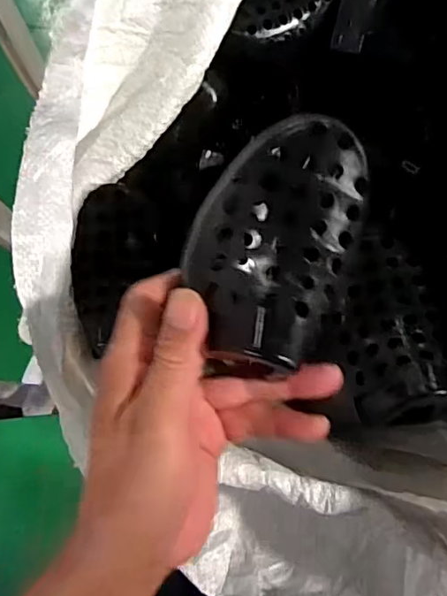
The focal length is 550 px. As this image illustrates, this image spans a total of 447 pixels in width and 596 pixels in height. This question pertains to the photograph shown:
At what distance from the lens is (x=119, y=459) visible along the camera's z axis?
0.23 metres

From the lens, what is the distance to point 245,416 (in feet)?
0.95

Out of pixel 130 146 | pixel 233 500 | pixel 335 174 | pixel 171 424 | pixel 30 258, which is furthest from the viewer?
pixel 233 500

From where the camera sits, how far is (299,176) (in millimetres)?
260

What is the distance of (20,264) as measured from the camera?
0.35 m

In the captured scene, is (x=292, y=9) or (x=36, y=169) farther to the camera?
(x=292, y=9)

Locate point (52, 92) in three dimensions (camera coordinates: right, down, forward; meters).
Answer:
(-0.099, -0.119, 0.313)

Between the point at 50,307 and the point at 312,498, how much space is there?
215 mm

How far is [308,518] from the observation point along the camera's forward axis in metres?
0.46

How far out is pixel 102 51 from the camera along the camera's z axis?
0.43 m

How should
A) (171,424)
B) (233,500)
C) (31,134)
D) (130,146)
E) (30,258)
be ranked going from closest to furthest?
(171,424)
(31,134)
(30,258)
(130,146)
(233,500)

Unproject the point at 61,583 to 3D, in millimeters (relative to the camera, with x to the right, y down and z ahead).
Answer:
(-73, 128, 247)

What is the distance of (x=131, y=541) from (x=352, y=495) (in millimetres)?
185

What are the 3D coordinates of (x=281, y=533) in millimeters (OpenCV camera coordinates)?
(46, 189, 446)

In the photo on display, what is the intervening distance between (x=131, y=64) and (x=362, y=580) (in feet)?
1.40

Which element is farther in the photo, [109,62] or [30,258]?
[109,62]

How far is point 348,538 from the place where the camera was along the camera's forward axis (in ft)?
1.40

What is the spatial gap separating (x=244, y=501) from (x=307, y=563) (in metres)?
0.07

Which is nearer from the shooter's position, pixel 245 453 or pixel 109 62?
pixel 245 453

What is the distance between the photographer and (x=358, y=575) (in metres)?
0.40

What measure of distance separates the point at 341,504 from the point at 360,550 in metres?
0.07

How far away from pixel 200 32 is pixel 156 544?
0.35m

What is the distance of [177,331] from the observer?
249 millimetres
